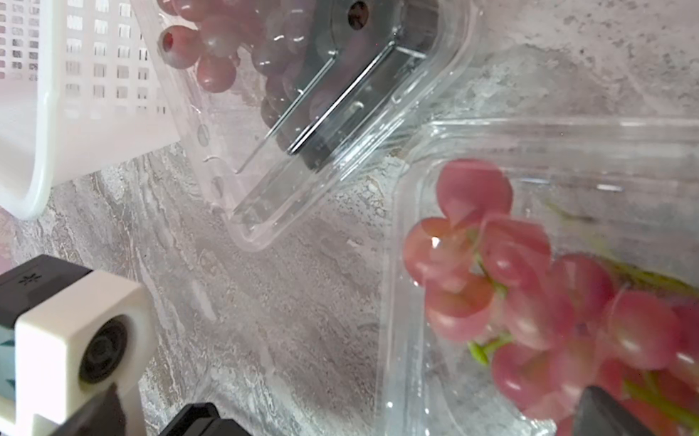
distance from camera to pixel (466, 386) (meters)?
0.21 meters.
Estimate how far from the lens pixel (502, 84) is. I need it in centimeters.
18 centimeters.
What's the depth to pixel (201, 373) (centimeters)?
35 centimeters.
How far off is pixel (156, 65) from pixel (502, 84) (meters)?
0.16 meters.
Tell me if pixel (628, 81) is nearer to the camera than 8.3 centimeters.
No.
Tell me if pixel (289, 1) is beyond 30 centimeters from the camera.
No.
